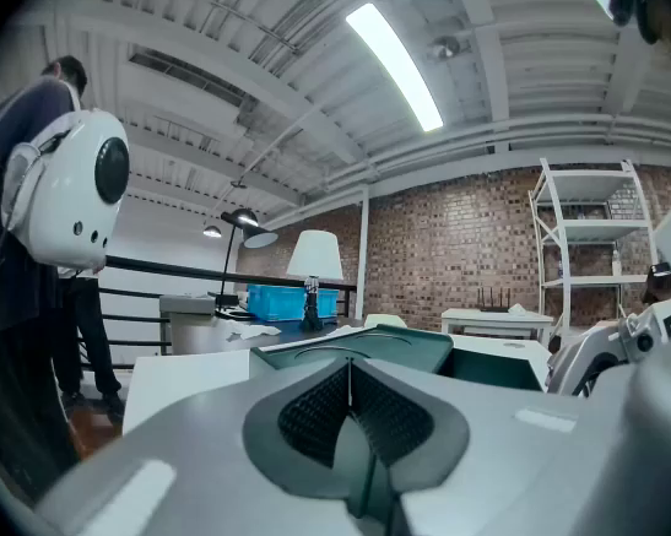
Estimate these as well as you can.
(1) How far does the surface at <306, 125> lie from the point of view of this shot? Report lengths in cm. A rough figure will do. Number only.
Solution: 175
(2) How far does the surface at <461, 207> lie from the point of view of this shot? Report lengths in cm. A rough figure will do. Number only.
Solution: 182
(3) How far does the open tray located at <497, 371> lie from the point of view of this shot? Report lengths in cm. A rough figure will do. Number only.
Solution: 18
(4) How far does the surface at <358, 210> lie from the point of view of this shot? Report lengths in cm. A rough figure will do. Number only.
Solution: 287
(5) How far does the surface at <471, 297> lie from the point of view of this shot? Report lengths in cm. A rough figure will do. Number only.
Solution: 164
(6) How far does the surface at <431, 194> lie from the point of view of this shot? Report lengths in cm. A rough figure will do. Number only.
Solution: 210
